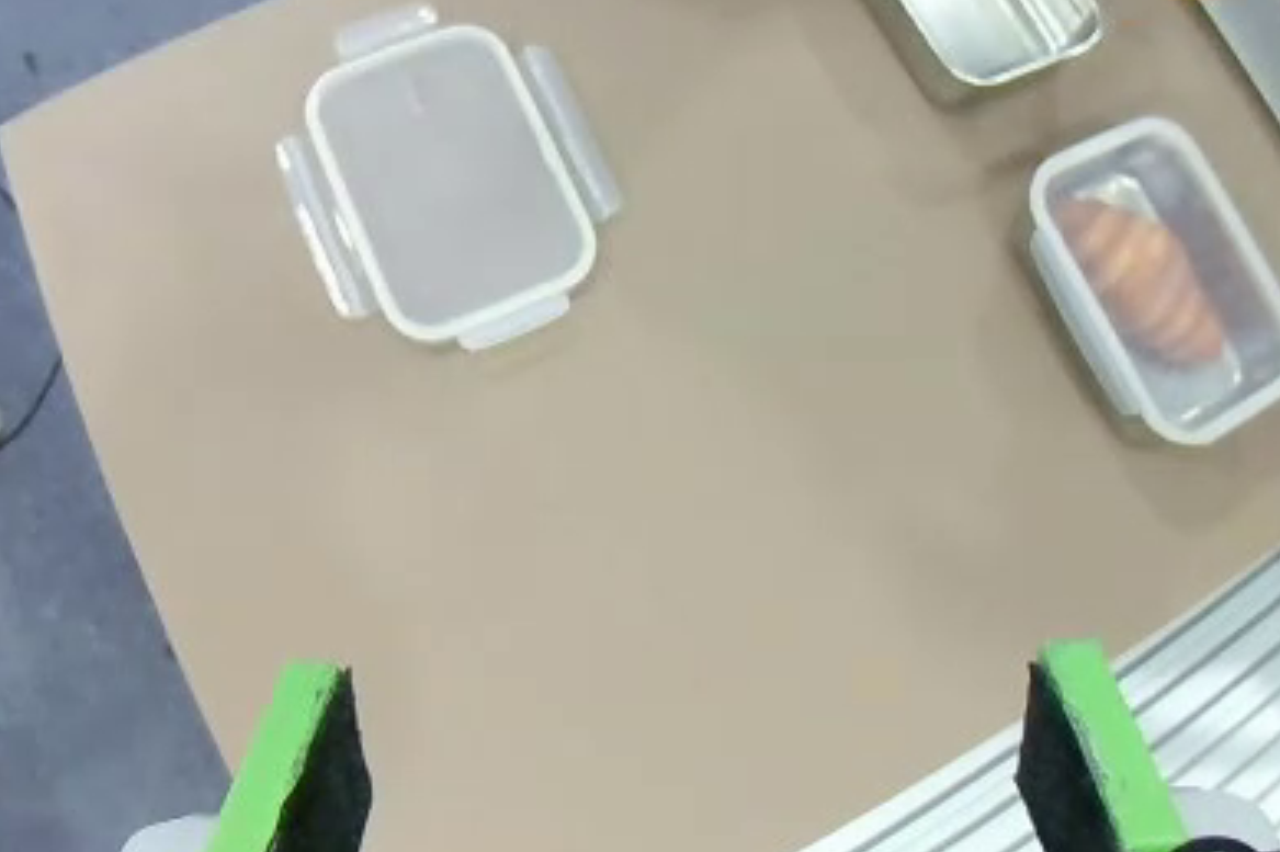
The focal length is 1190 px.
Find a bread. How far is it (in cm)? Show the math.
Pixel: (1130, 254)
Endpoints: (1104, 205), (1191, 367)
Size in the image = √((1191 - 1104)² + (367 - 205)²) = 184 px
Physical size ≈ 11.8 cm
Distance from the camera = focal length · physical size / size in the image = 1190 · 11.8 / 184 = 76.3 cm
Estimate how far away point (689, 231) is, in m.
0.702
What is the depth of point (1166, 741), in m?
0.796
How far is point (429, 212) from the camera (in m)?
0.679
